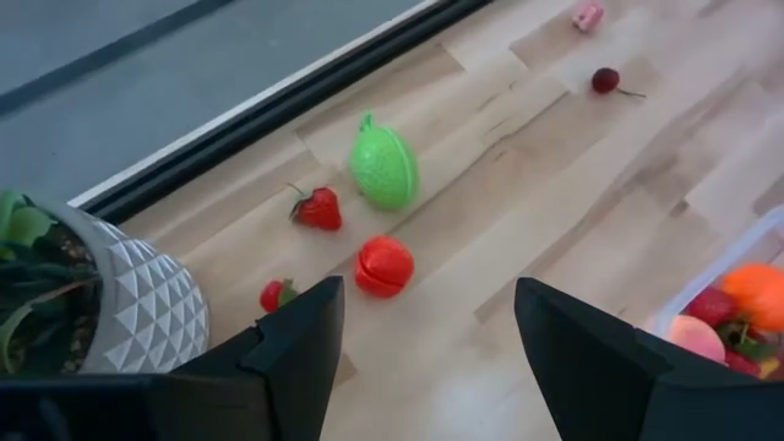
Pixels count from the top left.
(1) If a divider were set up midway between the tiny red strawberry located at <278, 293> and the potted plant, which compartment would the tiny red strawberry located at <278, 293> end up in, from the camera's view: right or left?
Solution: Right.
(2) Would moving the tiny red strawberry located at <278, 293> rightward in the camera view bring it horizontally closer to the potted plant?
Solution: No.
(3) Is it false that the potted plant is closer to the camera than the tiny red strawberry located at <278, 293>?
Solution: No.
